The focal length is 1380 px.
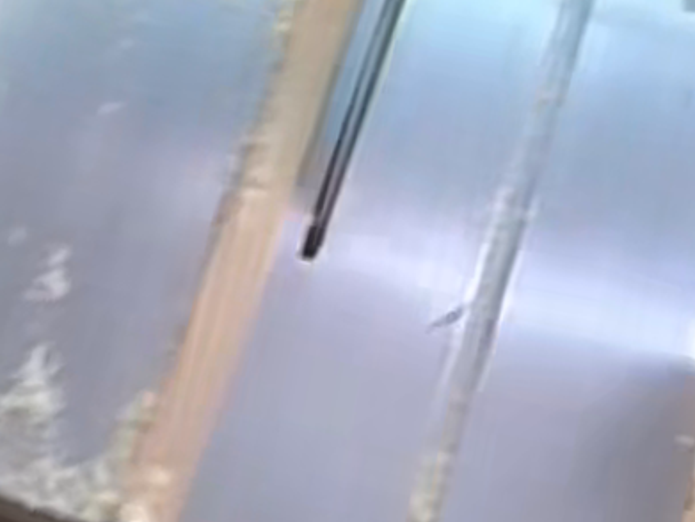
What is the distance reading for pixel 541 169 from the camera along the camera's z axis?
0.391 meters

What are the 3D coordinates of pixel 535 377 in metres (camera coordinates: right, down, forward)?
(0.050, 0.031, 0.373)

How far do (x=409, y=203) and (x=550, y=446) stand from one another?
0.247 ft

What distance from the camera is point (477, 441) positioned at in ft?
1.210

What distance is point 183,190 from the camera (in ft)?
1.237

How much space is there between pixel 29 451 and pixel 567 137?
17.2 centimetres

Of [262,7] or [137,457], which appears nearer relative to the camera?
[137,457]

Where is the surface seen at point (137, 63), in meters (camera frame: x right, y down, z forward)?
(-0.060, -0.056, 0.388)

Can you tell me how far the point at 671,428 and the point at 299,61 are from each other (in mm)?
141

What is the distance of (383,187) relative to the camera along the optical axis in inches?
15.16

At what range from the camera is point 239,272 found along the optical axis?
37.1 cm

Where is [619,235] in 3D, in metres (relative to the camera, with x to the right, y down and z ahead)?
(0.074, -0.007, 0.385)

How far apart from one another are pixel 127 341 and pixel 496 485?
10.4 cm

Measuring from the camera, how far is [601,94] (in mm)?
399

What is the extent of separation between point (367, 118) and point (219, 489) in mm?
111

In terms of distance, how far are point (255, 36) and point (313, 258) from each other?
0.219ft

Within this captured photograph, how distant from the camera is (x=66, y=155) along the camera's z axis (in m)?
0.380

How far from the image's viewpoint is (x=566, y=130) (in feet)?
1.294

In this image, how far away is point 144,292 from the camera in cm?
36.9
